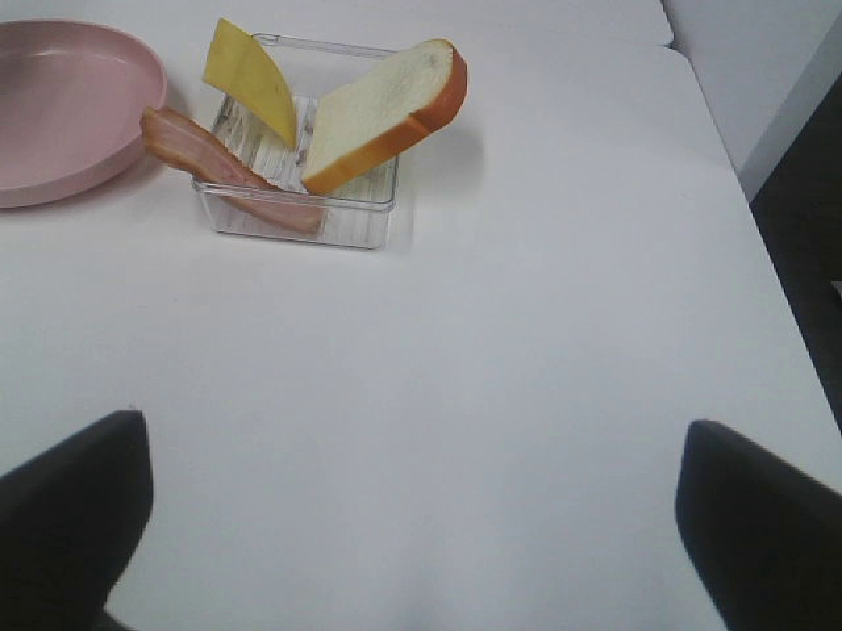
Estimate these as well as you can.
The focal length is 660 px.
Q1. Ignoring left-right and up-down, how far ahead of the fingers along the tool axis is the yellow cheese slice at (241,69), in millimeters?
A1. 419 millimeters

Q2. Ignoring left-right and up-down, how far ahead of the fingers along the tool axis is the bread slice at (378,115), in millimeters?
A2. 367 millimeters

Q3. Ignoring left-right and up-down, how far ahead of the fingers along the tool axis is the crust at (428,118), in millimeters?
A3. 338 millimeters

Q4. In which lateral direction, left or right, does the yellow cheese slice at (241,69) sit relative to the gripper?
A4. left

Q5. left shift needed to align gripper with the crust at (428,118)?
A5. no

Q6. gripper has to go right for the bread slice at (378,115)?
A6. no

